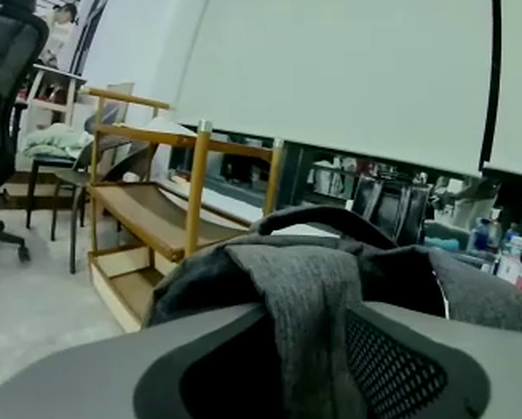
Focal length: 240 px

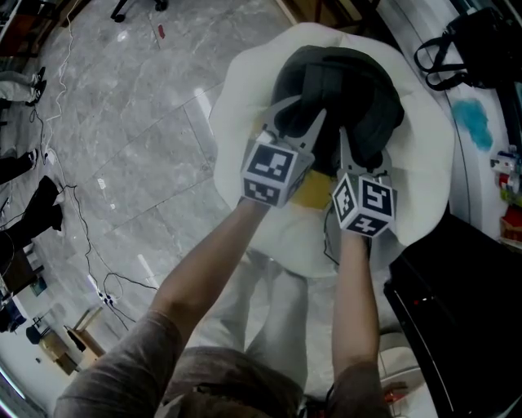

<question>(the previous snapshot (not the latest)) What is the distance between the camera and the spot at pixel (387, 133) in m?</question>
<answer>0.76</answer>
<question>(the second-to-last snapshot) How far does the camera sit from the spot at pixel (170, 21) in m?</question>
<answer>1.28</answer>
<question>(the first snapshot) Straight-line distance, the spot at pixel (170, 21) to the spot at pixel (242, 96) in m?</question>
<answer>0.80</answer>
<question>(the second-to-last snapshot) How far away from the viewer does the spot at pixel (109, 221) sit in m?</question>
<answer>1.68</answer>
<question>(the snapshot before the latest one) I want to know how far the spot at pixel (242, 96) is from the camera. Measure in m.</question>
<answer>1.18</answer>
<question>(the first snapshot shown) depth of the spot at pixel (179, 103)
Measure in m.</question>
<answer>1.53</answer>
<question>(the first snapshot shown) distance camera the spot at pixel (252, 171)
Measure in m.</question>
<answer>1.91</answer>
